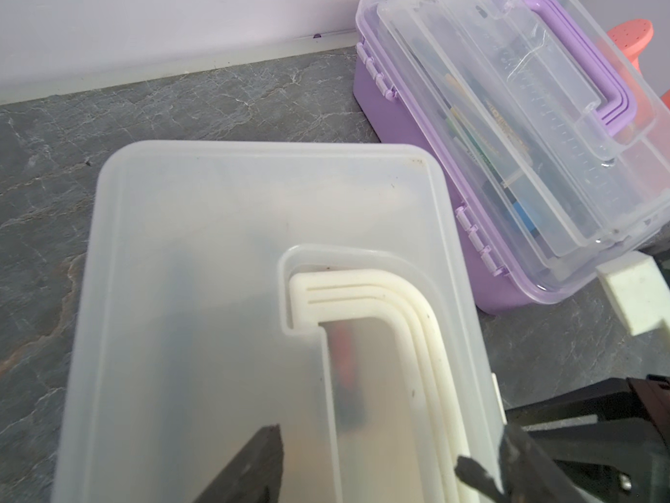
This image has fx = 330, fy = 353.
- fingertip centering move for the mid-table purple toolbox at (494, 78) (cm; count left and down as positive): -7.3, -9.0
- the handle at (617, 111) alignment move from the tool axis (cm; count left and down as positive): -15.3, -7.3
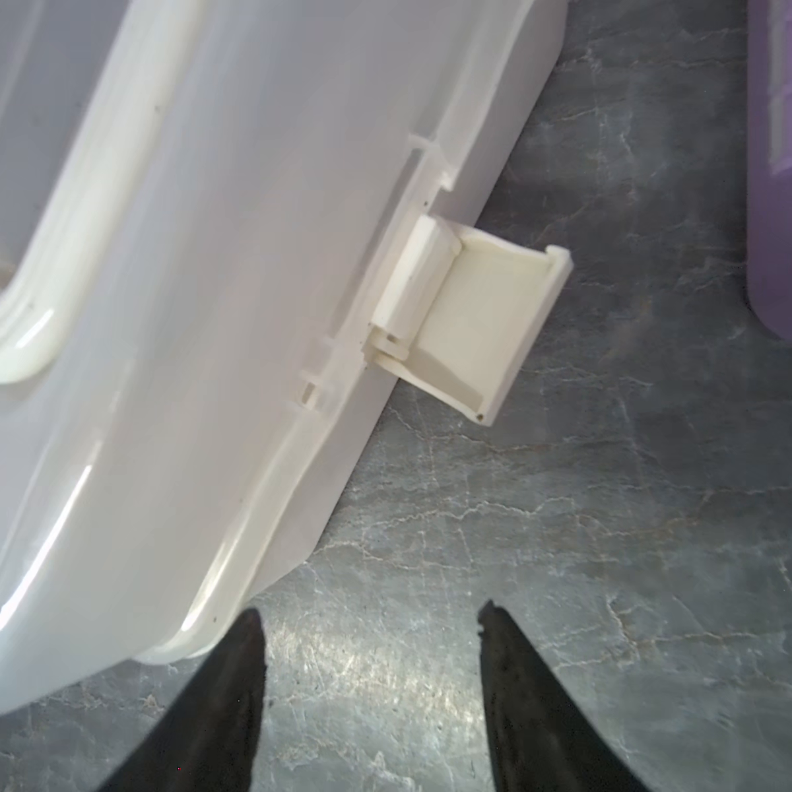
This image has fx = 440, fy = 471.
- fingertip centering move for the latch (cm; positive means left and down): -2.9, -5.5
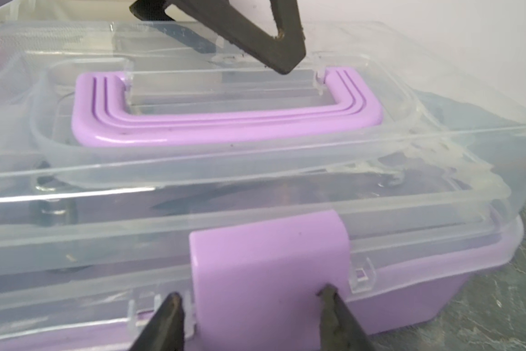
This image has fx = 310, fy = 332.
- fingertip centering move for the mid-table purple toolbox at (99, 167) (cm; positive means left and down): 5.2, -3.3
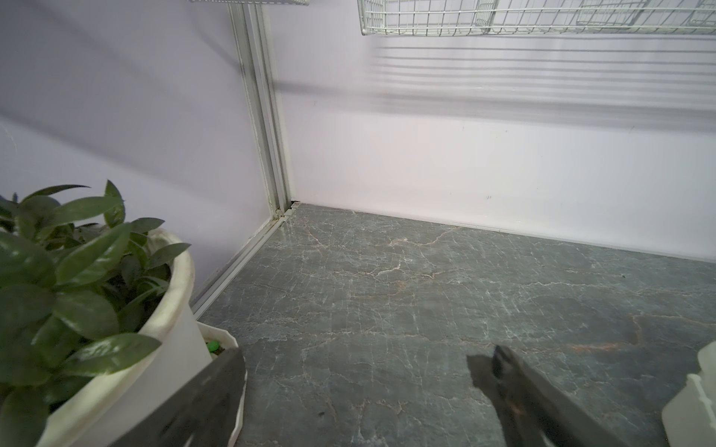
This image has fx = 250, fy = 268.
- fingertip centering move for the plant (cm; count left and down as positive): 10.6, -2.6
